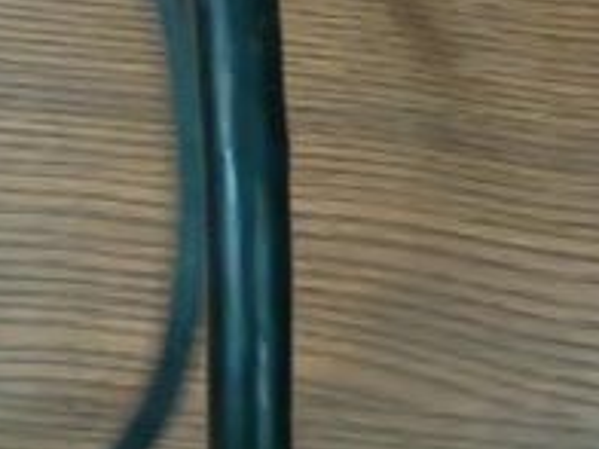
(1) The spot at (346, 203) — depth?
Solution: From the lens, the spot at (346, 203) is about 0.185 metres away.
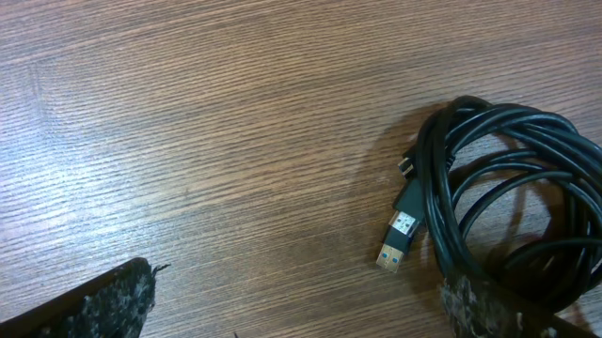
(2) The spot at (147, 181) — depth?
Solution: From the lens, the spot at (147, 181) is about 0.171 metres away.
